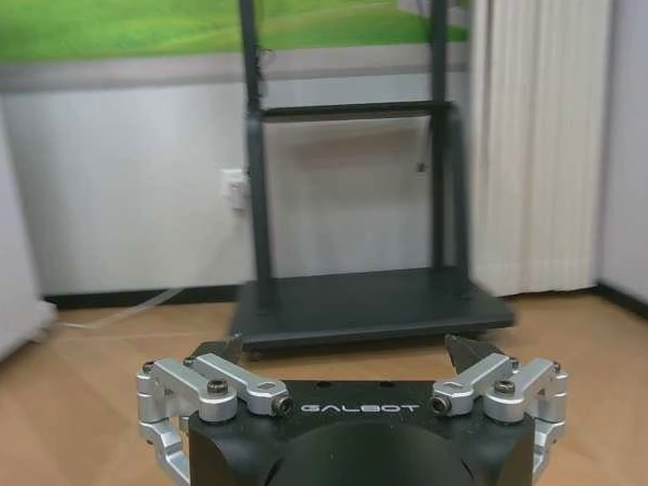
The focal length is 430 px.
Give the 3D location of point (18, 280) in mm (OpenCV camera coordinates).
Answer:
(-769, 95, 1069)

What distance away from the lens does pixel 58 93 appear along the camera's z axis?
1265mm

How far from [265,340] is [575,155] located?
3.267ft

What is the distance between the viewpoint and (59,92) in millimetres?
1264

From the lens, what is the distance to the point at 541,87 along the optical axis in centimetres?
117.1

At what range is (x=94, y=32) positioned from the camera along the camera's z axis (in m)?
1.231

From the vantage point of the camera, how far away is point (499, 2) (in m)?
1.124

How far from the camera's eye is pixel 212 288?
4.633 feet

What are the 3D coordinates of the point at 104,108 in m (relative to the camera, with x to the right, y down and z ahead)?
(-0.658, -0.402, 1.279)

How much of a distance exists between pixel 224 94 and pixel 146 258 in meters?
0.580

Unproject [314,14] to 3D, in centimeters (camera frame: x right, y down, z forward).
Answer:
(-2.7, -66.4, 124.2)

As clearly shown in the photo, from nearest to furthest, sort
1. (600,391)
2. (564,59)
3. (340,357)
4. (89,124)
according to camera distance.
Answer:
(600,391)
(340,357)
(564,59)
(89,124)

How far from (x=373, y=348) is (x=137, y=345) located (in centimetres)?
62.6

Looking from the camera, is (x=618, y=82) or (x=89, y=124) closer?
(x=618, y=82)

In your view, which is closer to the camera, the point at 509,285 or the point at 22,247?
the point at 22,247

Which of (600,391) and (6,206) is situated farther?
(6,206)

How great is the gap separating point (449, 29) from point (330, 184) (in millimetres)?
578

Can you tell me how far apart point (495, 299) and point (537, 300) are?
0.986ft

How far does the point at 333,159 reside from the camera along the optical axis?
133.3 centimetres

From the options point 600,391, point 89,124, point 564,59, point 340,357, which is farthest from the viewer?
point 89,124

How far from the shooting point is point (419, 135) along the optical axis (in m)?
1.327

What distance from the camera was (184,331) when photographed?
1.218 metres

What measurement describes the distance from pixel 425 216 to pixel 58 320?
1204 mm
